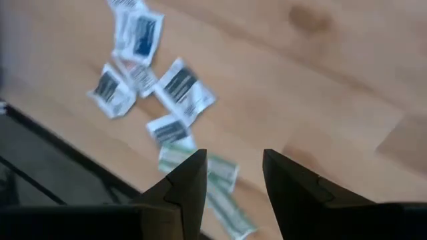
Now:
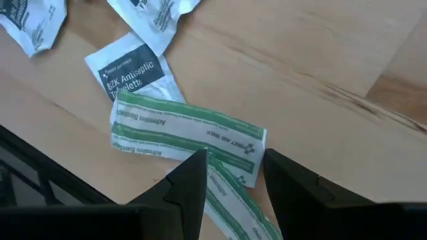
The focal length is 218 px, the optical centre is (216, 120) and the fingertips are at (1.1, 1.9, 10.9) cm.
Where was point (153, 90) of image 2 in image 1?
[182, 142]
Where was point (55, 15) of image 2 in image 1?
[129, 100]
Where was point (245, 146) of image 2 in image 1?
[228, 173]
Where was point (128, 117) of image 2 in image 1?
[169, 156]
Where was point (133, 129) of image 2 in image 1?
[171, 161]
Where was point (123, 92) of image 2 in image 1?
[167, 143]
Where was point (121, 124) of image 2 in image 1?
[165, 159]
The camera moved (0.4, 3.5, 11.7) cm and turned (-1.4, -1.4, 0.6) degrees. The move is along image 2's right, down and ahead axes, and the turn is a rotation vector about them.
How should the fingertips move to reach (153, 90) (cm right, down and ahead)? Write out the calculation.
In image 1: (182, 142)
Lens distortion: small
Without the rotation = (182, 142) rotated by (1.4, 1.4, -0.6) degrees = (188, 137)
Parallax in y = 137 - 90 = 47 px
Pixels from centre = 137 - 120 = 17 px
Depth = (focal length * move down - pixels from centre * move ahead) / parallax = (218 * 3.5 - 17 * 11.7) / 47 = (763 - 198.9) / 47 = 564.1 / 47 = 12.0 cm
Right of the camera = (x - centre x) * depth / focal length = (153 - 216) * 12.0 / 218 = -3.5 cm
Down from the camera = (y - centre y) * depth / focal length = (90 - 120) * 12.0 / 218 = -1.7 cm
Offset = (right, down, depth) - fingertips = (-3.5, -1.7, 12.0) - (1.1, 1.9, 10.9) = (-4.6, -3.6, 1.1) cm
Between the fingers? no
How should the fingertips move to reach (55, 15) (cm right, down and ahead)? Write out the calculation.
In image 1: (129, 100)
Lens distortion: small
Without the rotation = (129, 100) rotated by (1.4, 1.4, -0.6) degrees = (135, 96)
Parallax in y = 96 - 15 = 81 px
Pixels from centre = 96 - 120 = -24 px
Depth = (focal length * move down - pixels from centre * move ahead) / parallax = (218 * 3.5 - (-24) * 11.7) / 81 = (763 - (-280.8)) / 81 = 1043.8 / 81 = 12.9 cm
Right of the camera ~ -9.8 cm
Down from the camera ~ -6.2 cm
Offset = (right, down, depth) - fingertips = (-9.8, -6.2, 12.9) - (1.1, 1.9, 10.9) = (-10.9, -8.1, 2.0) cm
Between the fingers? no
